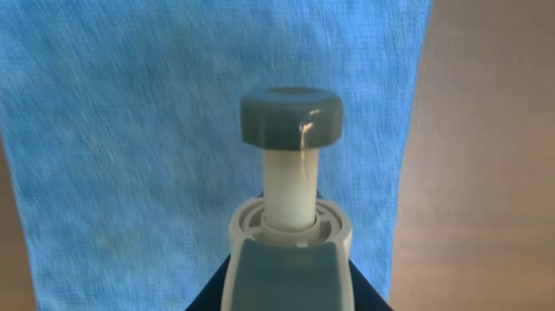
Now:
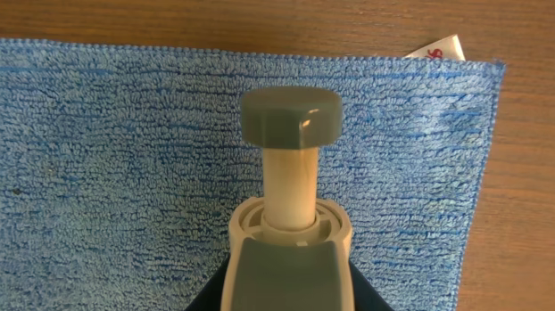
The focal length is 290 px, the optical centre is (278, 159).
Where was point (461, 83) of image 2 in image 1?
out of view
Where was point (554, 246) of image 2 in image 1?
[477, 73]
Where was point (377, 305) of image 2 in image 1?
on the gripper
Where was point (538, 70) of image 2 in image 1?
out of view
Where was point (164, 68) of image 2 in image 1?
out of view
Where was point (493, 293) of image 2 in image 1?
[438, 105]
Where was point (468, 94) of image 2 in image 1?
out of view
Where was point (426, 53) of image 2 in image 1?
out of view
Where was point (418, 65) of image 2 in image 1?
out of view
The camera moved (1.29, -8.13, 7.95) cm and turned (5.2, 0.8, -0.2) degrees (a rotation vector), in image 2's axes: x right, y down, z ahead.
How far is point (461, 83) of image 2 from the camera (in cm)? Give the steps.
In image 1: out of view, so can't triangulate
Depth by eye ≈ 11.4 cm
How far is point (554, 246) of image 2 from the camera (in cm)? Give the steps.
In image 1: (477, 73)
Lens distortion: small
Without the rotation = (477, 73) rotated by (-5.2, -0.8, 0.2) degrees = (467, 102)
Shift in y = 102 - 246 = -144 px
Pixels from centre = 102 - 159 = -57 px
Depth = (focal length · move down - pixels from centre · move ahead) / shift = (290 · (-8.13) - (-57) · 7.95) / (-144) = (-2357.7 - (-453.15)) / (-144) = -1904.55 / (-144) = 13.2 cm
